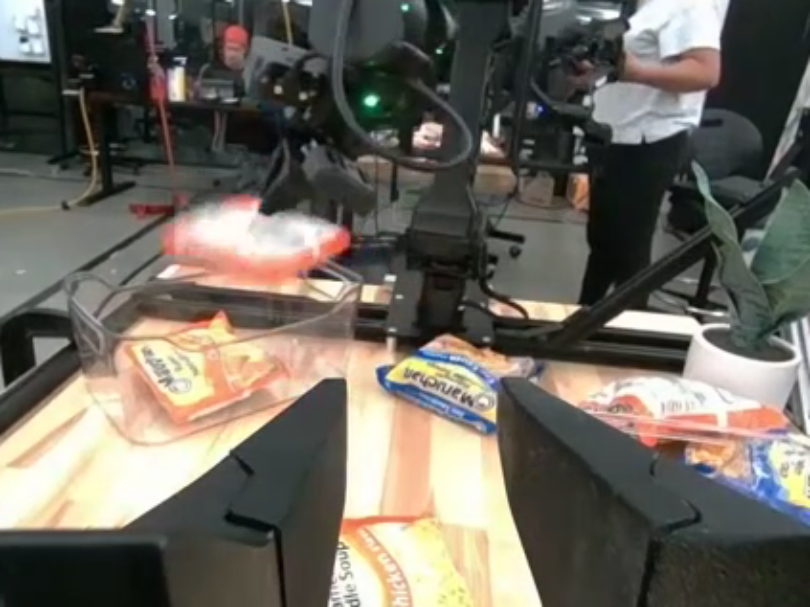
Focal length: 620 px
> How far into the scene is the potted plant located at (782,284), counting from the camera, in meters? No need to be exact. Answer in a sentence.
In this image, the depth of the potted plant located at (782,284) is roughly 0.56 meters.
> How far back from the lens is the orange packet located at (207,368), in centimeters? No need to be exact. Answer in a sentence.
Along the camera's viewing axis, the orange packet located at (207,368) is 55 centimeters out.
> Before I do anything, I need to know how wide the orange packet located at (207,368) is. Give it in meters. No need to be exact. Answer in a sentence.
The physical width of the orange packet located at (207,368) comes out to 0.09 meters.
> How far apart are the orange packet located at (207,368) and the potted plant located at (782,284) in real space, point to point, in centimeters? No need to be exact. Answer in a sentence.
The segment joining the orange packet located at (207,368) and the potted plant located at (782,284) has a length of 52 centimeters.
